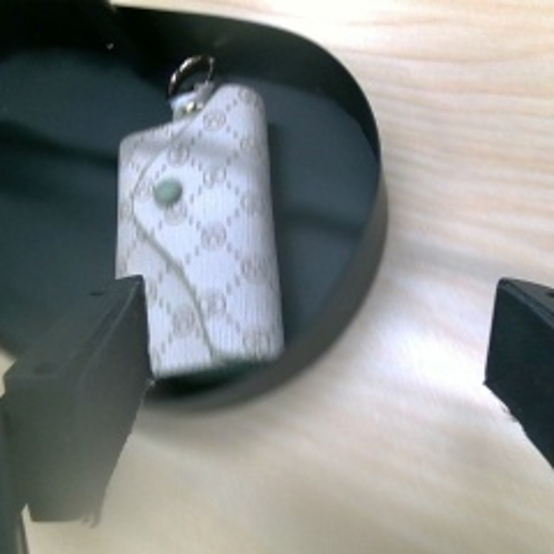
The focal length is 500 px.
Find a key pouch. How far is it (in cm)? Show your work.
Pixel: (206, 231)
Endpoints: (117, 235), (274, 222)
Size in the image = sqrt((274 - 117)**2 + (235 - 222)**2) = 158 px
Physical size ~ 5.8 cm
Distance = focal length * physical size / size in the image = 500 * 5.8 / 158 = 18.4 cm
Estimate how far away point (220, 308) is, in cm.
16.0
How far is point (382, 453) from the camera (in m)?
0.15
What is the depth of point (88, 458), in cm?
7.2
